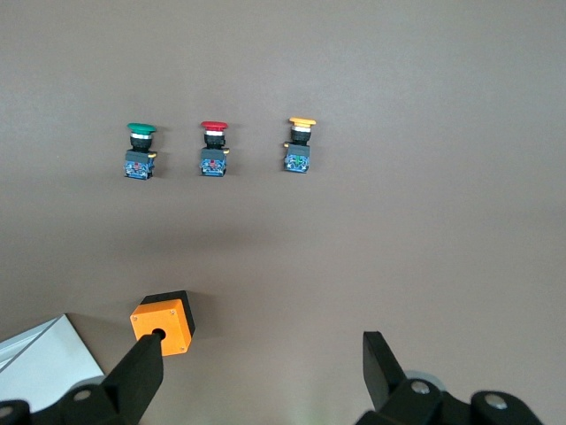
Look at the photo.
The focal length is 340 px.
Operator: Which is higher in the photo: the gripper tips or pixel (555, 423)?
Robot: In the photo, the gripper tips appear higher than pixel (555, 423).
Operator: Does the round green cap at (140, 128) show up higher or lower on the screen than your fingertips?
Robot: In the photo, the round green cap at (140, 128) appears higher than the fingertips.
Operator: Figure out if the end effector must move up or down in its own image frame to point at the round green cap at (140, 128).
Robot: Nudge it up.
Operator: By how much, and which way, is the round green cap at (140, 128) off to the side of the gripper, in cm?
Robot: 19.0cm left, approximately.
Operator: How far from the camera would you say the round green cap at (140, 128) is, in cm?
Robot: Somewhere near 47.9cm.
